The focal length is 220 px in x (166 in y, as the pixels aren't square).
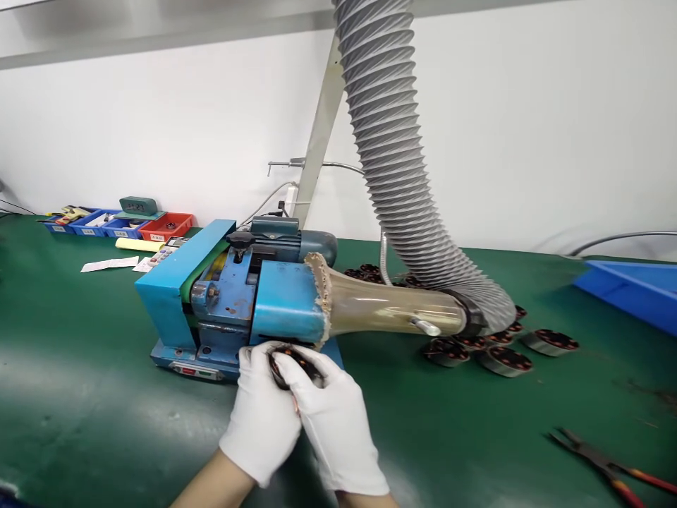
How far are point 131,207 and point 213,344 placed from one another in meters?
0.752

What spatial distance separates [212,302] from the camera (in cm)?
23.7

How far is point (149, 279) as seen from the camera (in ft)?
0.570

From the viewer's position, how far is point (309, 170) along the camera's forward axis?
60.2cm

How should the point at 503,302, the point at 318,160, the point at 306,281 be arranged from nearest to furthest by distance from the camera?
the point at 306,281 < the point at 503,302 < the point at 318,160

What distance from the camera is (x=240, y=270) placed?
0.301 meters

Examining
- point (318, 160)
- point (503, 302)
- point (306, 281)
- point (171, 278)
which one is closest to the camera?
point (171, 278)

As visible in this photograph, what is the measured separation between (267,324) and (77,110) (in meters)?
0.971

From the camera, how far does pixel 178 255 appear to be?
24.5 cm

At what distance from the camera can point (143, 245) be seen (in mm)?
497

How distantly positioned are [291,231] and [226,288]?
0.235 m

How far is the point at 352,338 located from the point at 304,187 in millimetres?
484

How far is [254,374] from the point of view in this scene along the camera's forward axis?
213 mm

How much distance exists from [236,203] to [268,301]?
638mm

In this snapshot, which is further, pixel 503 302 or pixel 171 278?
pixel 503 302

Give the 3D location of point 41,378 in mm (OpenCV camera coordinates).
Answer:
(-424, 271, 179)

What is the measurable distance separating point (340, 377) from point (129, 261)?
0.595 m

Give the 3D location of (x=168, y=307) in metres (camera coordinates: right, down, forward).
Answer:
(-0.172, 0.083, 0.195)

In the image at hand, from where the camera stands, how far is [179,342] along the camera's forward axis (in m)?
0.258

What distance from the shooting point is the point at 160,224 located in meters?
0.653

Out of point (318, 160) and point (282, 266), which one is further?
point (318, 160)

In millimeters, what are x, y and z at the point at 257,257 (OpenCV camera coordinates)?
(-142, 9, 424)
